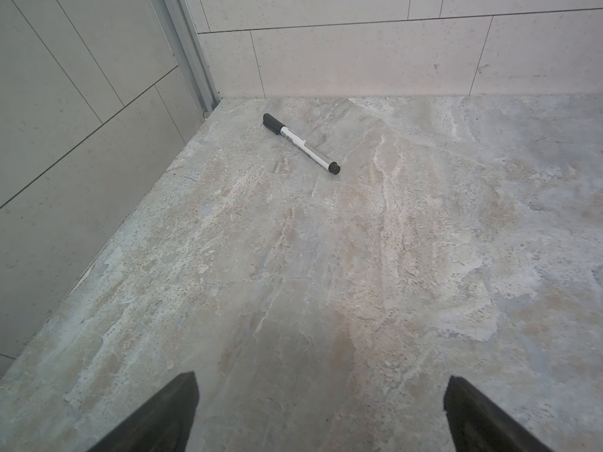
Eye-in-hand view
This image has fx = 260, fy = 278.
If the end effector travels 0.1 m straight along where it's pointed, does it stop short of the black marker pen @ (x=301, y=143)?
yes
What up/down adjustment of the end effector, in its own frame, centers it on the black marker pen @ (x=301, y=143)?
up 0.038 m
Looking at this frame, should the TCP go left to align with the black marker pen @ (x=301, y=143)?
yes
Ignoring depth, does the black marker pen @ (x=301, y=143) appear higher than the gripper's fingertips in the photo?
yes
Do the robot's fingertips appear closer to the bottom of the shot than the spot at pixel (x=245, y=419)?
no
